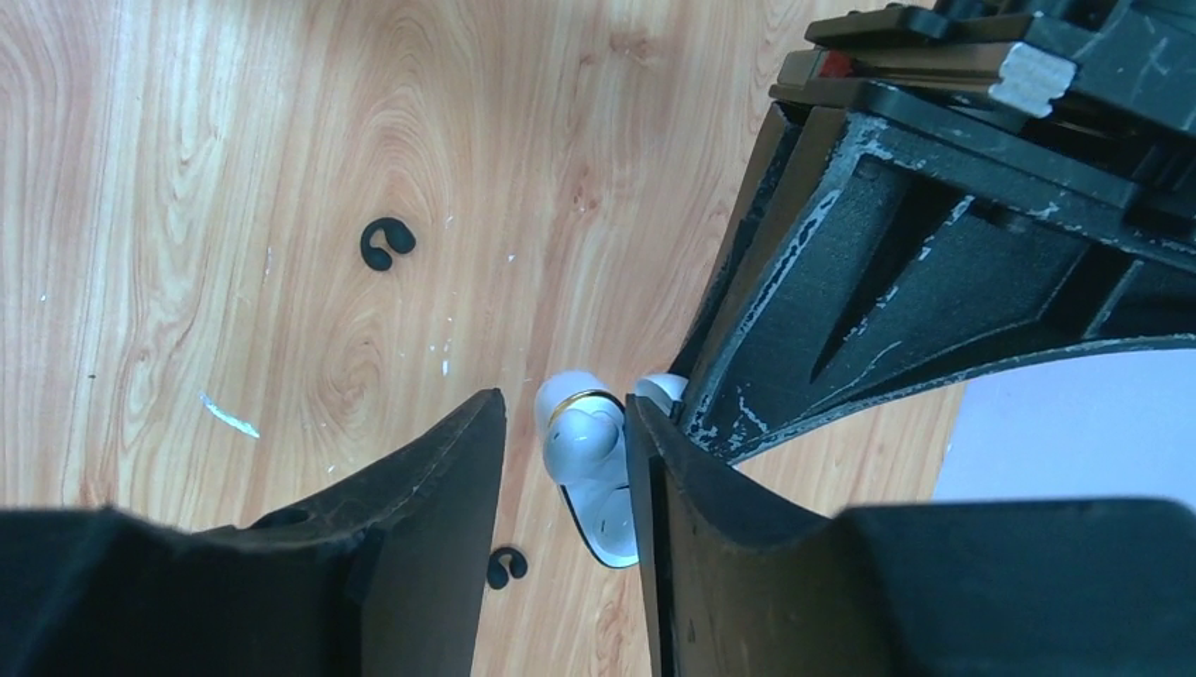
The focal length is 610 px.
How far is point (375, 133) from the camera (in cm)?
29.3
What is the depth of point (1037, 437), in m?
0.51
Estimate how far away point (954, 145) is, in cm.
9.5
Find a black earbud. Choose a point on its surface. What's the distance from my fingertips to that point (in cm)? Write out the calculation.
Where the fingertips would meet: at (567, 408), depth ~ 14.9 cm
Black earbud: at (401, 239), depth ~ 30.0 cm
Forward = object depth - fingertip depth = 30.0 - 14.9 = 15.1 cm
Right of the fingertips ~ -8.9 cm
Down from the fingertips ~ -6.6 cm
Distance = sqrt(forward**2 + right**2 + down**2) = sqrt(15.1**2 + (-8.9)**2 + (-6.6)**2) = 18.7 cm
